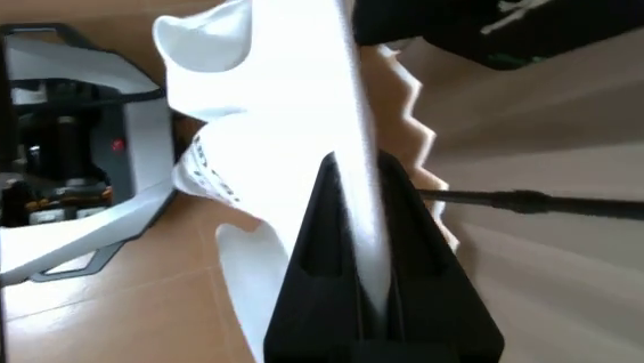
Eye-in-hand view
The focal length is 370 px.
Input: Distance of the spot at 596,66 from the lens (millimetres)? Digits only.
Output: 640
Input: Does the camera see the spot at 507,239 from a shorter distance than the spot at 153,324? True or false?
Output: True
Input: What depth does the camera see the spot at 73,14 at (millimetres)? Digits only.
Output: 996
Input: The spot at 567,130 or the spot at 176,354, which one's closer?
Output: spot at 567,130
Input: how far away is the spot at 132,150 from the camera in this shot
In millimetres, please. Digits only.
Output: 882
